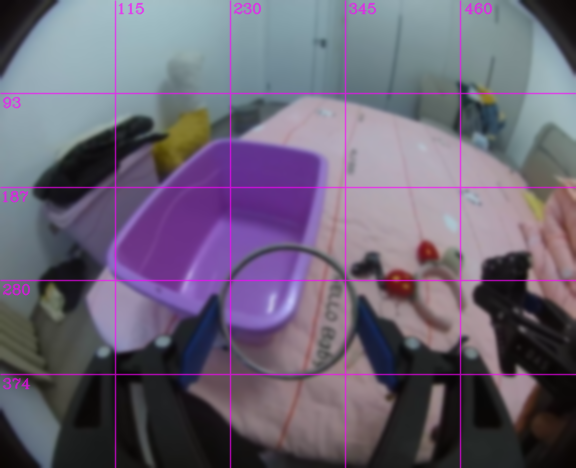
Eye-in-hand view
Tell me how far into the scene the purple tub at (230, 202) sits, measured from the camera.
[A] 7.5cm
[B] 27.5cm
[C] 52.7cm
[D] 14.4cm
C
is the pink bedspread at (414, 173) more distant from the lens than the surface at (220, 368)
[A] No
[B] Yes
B
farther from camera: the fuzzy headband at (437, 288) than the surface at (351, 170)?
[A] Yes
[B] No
B
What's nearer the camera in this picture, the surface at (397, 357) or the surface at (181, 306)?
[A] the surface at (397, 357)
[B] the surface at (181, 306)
A
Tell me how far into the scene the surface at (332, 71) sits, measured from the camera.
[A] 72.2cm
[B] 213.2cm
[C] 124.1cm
B
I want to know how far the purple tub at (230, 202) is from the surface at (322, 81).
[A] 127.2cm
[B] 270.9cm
B
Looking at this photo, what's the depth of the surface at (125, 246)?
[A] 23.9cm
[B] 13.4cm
A
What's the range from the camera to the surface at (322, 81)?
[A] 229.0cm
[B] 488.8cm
A
